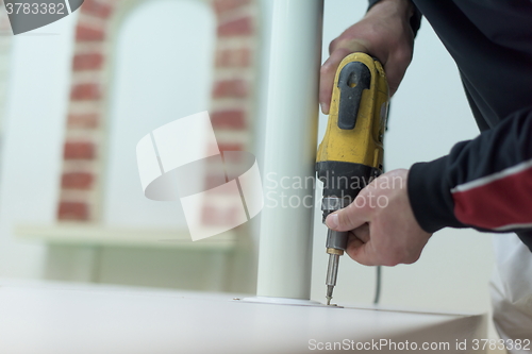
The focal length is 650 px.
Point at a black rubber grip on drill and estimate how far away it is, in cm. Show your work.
Location: (351, 93)
Edges: (344, 129), (358, 62)
Apparent size = sqrt((358 - 344)^2 + (129 - 62)^2) = 68 px
Real size ≈ 8.2 cm
Depth = focal length * real size / apparent size = 650 * 8.2 / 68 = 78.4 cm
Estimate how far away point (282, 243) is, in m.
0.789
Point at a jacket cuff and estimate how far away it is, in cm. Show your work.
Location: (432, 196)
Edges: (425, 163), (438, 229)
Apparent size = sqrt((438 - 425)^2 + (229 - 163)^2) = 67 px
Real size ≈ 6.7 cm
Depth = focal length * real size / apparent size = 650 * 6.7 / 67 = 65.0 cm
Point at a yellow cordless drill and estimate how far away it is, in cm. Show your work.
Location: (350, 145)
Edges: (327, 302), (367, 55)
Apparent size = sqrt((367 - 327)^2 + (302 - 55)^2) = 250 px
Real size ≈ 30.1 cm
Depth = focal length * real size / apparent size = 650 * 30.1 / 250 = 78.3 cm
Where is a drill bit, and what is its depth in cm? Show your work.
Location: (331, 275)
Edges: (328, 305), (334, 254)
Apparent size = sqrt((334 - 328)^2 + (305 - 254)^2) = 51 px
Real size ≈ 6.1 cm
Depth = focal length * real size / apparent size = 650 * 6.1 / 51 = 77.7 cm
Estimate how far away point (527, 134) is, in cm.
58.3
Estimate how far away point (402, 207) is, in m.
0.684
